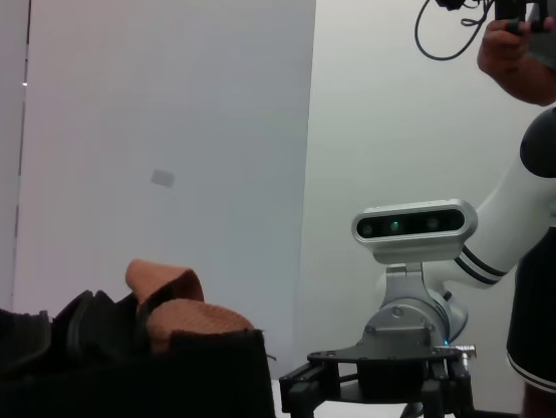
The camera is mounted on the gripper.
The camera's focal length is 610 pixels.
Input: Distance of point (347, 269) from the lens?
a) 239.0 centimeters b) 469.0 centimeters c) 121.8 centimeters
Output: a)
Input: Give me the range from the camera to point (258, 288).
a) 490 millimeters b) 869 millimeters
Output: b)
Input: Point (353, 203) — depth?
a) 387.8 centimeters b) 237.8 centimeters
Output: b)
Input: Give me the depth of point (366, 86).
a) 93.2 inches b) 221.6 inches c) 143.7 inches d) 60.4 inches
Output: a)
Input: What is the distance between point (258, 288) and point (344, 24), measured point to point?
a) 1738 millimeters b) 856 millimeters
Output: a)
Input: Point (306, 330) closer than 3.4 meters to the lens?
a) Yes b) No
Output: a)
